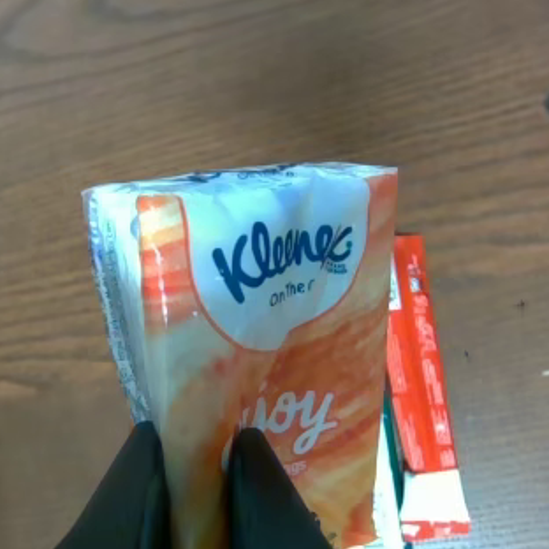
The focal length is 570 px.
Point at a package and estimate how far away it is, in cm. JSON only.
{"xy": [433, 512], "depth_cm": 28.4}
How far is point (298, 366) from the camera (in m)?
0.093
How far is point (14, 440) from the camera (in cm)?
36.5
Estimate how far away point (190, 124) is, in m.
0.364
